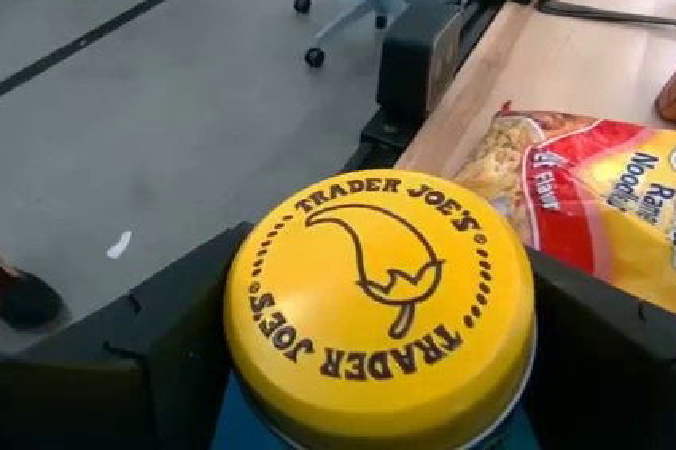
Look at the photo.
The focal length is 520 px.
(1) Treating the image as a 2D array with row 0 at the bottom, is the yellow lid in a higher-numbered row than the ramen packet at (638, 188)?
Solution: no
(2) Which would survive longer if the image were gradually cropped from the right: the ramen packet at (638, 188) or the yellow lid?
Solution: the yellow lid
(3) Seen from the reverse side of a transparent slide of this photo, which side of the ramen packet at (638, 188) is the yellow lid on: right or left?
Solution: right
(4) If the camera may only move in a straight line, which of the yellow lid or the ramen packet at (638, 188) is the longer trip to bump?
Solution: the ramen packet
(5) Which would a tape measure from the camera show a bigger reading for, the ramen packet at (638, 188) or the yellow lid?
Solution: the ramen packet
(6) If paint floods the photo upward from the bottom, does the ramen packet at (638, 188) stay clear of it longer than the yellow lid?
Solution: yes
